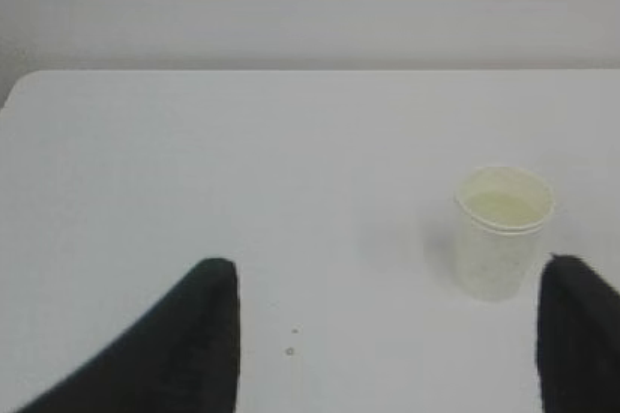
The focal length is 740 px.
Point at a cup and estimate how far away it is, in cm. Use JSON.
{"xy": [506, 203], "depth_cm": 59.0}
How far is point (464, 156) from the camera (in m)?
0.716
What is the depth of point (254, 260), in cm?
59.1
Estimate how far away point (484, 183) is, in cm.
57.8
